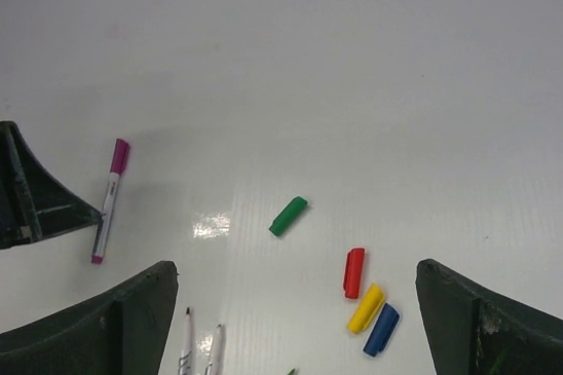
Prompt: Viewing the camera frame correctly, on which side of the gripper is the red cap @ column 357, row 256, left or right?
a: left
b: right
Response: b

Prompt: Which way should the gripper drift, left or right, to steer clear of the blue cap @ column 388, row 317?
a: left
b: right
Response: a

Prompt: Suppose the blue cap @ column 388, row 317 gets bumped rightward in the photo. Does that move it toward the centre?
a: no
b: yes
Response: a

